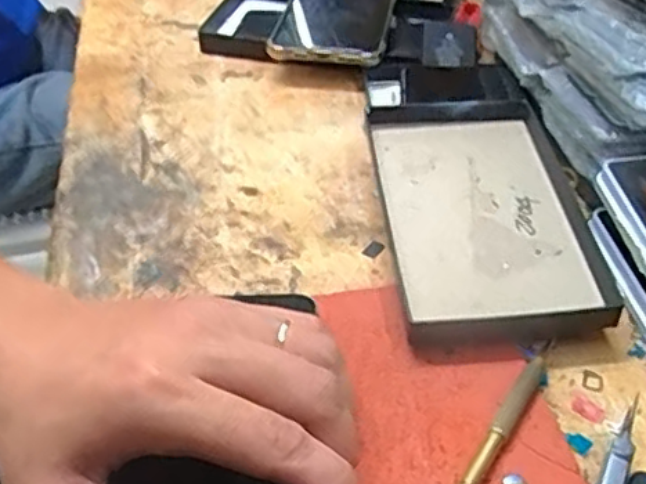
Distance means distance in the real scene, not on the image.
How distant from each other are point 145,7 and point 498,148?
1.123 ft

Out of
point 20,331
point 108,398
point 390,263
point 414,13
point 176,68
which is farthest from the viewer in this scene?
point 414,13

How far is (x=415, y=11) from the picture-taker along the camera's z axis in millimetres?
645

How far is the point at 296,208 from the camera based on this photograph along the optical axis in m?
0.449

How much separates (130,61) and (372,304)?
30.3 centimetres

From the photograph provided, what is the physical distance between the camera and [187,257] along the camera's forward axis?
1.364ft

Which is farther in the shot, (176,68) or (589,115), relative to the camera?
(176,68)

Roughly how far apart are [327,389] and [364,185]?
20.9 centimetres

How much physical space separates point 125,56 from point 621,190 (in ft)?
1.215

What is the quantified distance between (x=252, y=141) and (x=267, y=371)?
0.257 metres

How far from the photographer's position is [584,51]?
43.9cm

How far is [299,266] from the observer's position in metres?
0.409

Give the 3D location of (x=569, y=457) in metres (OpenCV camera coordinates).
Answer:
(0.100, 0.087, 0.307)

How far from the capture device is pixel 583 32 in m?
0.440

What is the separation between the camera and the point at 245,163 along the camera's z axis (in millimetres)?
484

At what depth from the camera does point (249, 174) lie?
476 mm

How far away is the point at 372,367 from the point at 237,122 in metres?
0.234

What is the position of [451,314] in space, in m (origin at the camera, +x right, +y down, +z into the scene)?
(0.057, 0.032, 0.341)

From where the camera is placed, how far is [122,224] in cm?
43.6

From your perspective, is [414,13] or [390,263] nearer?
[390,263]

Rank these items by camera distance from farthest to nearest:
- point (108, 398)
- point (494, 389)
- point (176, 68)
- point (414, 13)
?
point (414, 13) > point (176, 68) > point (494, 389) > point (108, 398)

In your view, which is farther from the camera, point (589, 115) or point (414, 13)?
point (414, 13)

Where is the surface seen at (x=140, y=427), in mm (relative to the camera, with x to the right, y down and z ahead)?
(-57, 59, 254)
